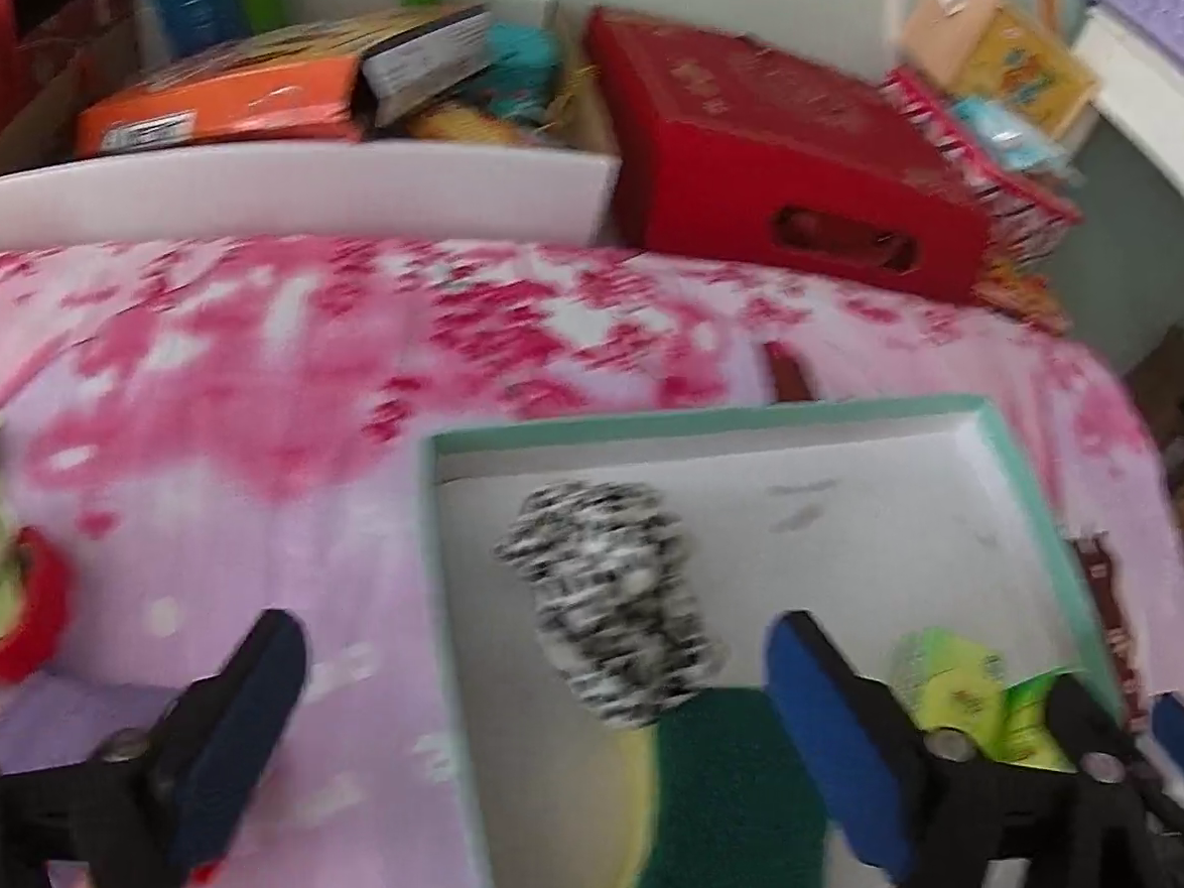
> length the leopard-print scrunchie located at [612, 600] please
7.2 cm
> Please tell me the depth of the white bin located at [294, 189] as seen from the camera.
28.2 cm
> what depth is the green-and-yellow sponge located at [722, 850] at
14.0 cm
